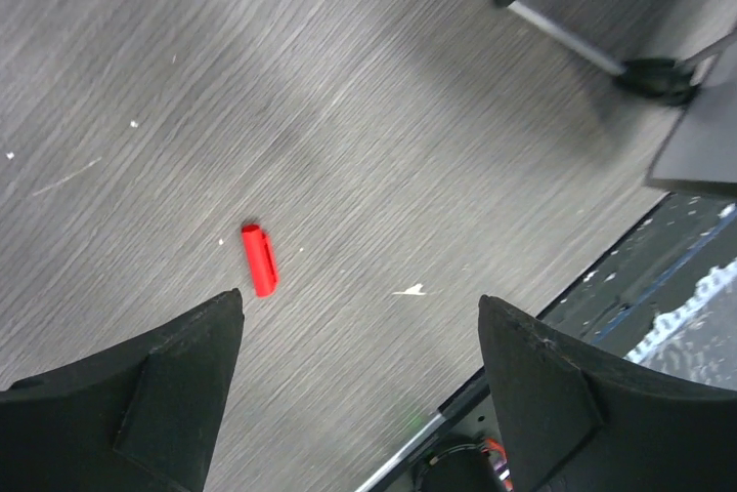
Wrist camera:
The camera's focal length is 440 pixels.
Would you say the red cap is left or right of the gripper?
My answer: left.
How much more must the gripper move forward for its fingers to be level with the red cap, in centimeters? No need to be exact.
About 8cm.
